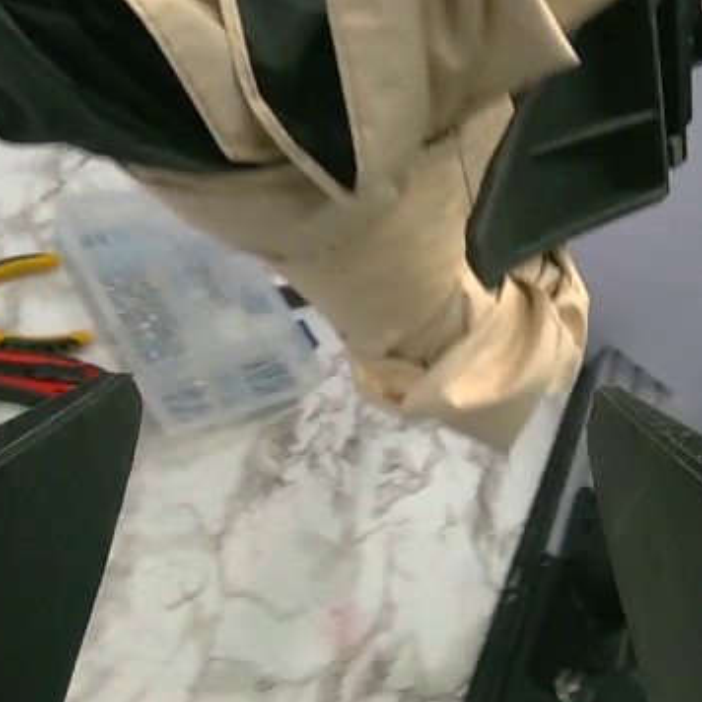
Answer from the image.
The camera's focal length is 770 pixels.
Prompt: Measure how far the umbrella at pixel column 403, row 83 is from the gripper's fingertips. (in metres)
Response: 0.07

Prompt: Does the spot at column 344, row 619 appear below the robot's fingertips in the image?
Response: yes

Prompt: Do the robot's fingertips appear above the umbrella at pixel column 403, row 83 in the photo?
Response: no

